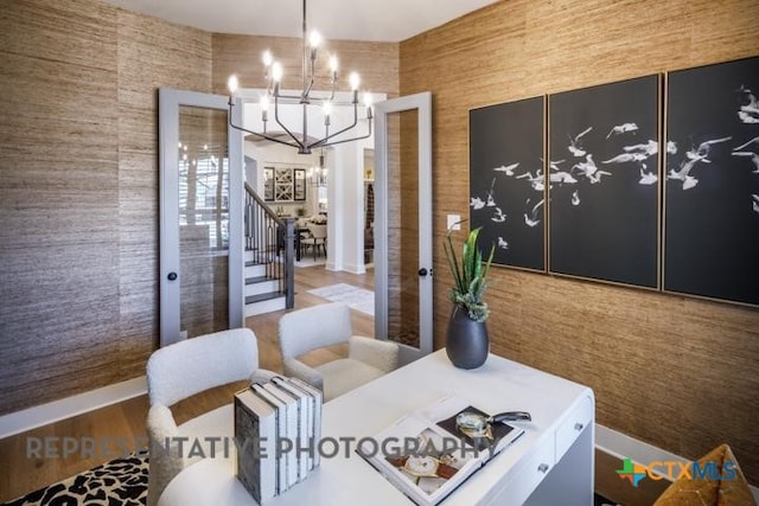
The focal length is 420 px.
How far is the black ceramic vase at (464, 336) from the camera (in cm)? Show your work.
Edges: (464, 306), (462, 369)
Physical size ≈ 26.4 cm
Size in pixels = √((464 − 462)² + (369 − 306)²) = 63 px
Depth = focal length × physical size / size in pixels = 420 × 26.4 / 63 = 176.0 cm
